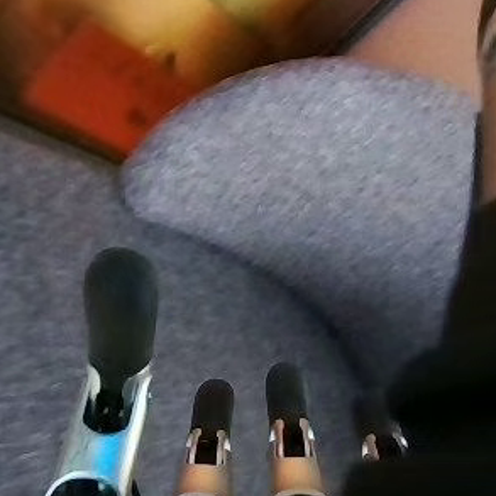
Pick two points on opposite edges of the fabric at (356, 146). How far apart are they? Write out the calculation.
Actual span: about 27.2 cm
Opposite edges: (268, 269), (408, 76)
Span in the image = sqrt((408 - 268)^2 + (269 - 76)^2) = 238 px
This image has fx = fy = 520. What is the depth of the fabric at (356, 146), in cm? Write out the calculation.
Depth = focal length * actual span / span in the image = 520 * 27.2 / 238 = 59.4 cm
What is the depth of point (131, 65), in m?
1.00
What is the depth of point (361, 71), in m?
0.53
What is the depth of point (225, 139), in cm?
51.7
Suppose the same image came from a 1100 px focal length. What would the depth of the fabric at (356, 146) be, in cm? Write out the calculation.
Depth = focal length * actual span / span in the image = 1100 * 27.2 / 238 = 125.7 cm
